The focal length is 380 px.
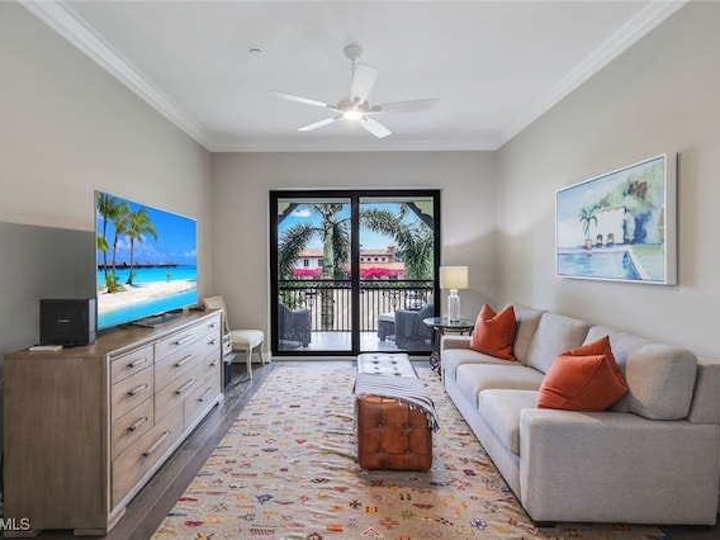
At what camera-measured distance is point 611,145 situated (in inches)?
111

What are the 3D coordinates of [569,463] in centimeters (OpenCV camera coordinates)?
(105, 97, 191)

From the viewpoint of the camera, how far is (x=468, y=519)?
6.57 feet

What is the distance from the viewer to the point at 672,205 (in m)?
2.26

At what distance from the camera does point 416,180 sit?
5.07 meters

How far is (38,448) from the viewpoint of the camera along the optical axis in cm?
179

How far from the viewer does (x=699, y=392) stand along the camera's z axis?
1909 mm

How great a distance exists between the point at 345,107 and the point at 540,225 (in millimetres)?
2327

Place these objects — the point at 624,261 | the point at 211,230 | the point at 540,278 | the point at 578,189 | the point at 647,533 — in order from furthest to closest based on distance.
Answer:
1. the point at 211,230
2. the point at 540,278
3. the point at 578,189
4. the point at 624,261
5. the point at 647,533

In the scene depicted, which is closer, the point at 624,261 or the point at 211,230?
the point at 624,261

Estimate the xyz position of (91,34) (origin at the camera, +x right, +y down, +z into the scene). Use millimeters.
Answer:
(-1816, -1591, 2485)

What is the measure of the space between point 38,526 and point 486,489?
93.6 inches

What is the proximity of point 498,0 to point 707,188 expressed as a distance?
1.58 meters

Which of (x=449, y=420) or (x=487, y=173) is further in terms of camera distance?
(x=487, y=173)

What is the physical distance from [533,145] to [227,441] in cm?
406

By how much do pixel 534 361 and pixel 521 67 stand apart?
241 cm

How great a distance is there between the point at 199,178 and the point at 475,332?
12.1 feet

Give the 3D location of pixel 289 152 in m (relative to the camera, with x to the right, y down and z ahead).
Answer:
(-0.94, -1.57, 4.99)

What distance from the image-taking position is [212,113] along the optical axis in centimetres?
394

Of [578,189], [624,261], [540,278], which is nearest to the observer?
[624,261]

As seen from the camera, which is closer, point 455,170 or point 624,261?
point 624,261

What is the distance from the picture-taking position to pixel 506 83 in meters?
3.38

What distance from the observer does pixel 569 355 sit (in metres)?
2.29
